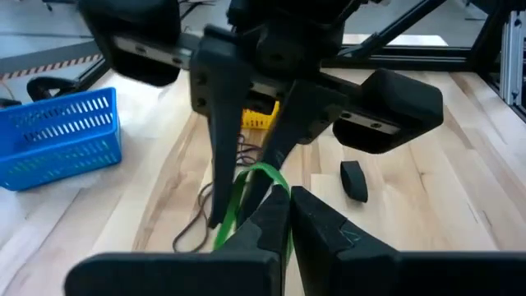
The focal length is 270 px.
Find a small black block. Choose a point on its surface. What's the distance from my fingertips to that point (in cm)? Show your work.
Where the fingertips would meet: pixel (290, 197), depth ~ 11.0 cm
Small black block: pixel (351, 173), depth ~ 30.0 cm
Forward = object depth - fingertip depth = 30.0 - 11.0 = 19.0 cm
Right of the fingertips ~ 8.7 cm
Down from the fingertips ~ 0.6 cm
Distance = sqrt(forward**2 + right**2 + down**2) = sqrt(19.0**2 + 8.7**2 + 0.6**2) = 20.9 cm
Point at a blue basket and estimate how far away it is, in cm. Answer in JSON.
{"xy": [61, 131], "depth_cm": 37.9}
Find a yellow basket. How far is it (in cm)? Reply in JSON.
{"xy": [256, 120], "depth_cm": 37.4}
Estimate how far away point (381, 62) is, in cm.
50.7
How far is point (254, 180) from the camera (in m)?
0.127
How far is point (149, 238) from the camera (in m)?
0.269
